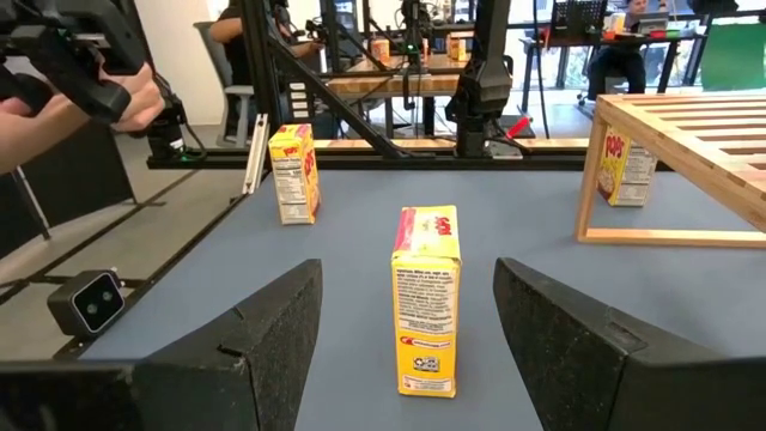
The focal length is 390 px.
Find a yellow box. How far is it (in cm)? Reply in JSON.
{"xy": [426, 247], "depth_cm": 24.3}
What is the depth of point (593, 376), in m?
0.07
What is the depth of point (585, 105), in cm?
393.9
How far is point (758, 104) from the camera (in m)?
0.33
